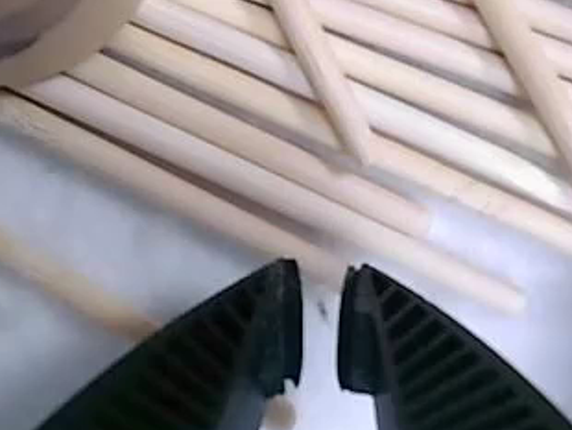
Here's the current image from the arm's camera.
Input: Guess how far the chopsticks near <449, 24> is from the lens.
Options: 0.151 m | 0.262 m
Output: 0.151 m
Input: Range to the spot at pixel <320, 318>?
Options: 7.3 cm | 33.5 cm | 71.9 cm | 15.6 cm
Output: 15.6 cm
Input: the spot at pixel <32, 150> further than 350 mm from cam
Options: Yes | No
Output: No
